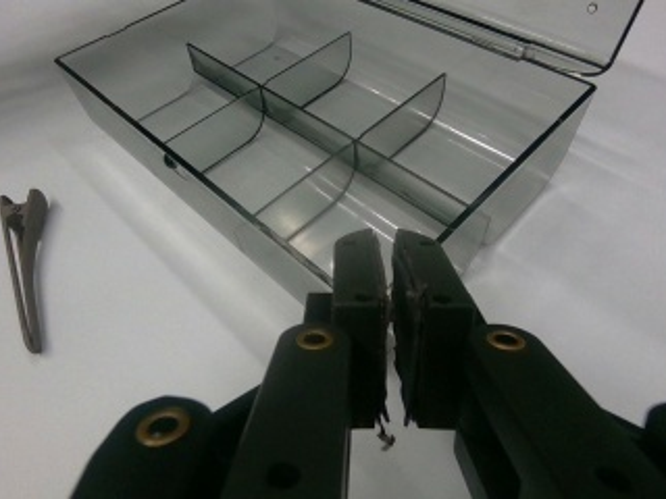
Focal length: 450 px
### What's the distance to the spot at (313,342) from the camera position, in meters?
Maybe 0.074 meters.

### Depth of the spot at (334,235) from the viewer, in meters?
That's 0.182 meters.

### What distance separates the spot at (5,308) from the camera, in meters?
Its depth is about 0.175 meters.

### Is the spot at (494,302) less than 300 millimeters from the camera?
Yes.

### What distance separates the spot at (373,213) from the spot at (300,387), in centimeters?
13.0 centimeters

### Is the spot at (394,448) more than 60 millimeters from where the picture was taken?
Yes.

